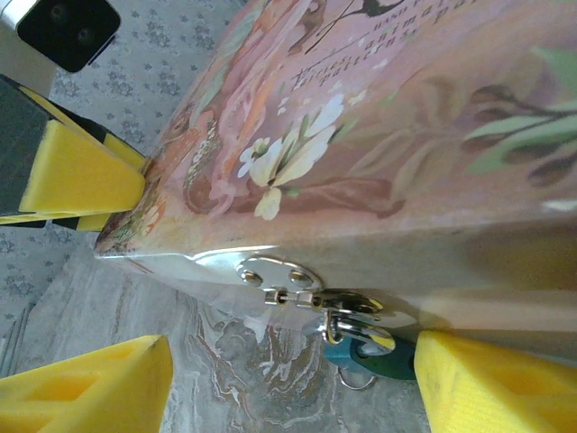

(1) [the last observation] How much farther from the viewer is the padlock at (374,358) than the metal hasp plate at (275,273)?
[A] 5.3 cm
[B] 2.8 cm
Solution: [B] 2.8 cm
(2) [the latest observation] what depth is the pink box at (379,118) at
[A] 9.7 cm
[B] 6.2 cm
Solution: [B] 6.2 cm
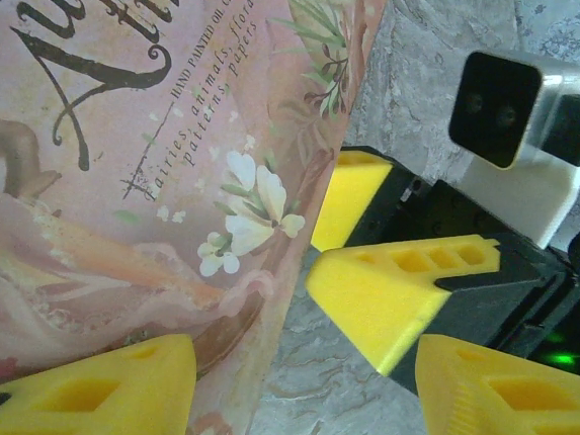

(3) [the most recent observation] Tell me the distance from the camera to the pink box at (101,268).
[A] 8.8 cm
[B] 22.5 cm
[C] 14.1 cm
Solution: [A] 8.8 cm
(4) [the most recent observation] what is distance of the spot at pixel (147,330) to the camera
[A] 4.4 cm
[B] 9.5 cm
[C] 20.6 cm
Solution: [B] 9.5 cm
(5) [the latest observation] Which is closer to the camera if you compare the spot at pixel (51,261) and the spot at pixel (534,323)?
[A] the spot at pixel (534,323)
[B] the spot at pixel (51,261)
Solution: [B] the spot at pixel (51,261)
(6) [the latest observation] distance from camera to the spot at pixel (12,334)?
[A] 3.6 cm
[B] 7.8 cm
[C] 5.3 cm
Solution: [B] 7.8 cm
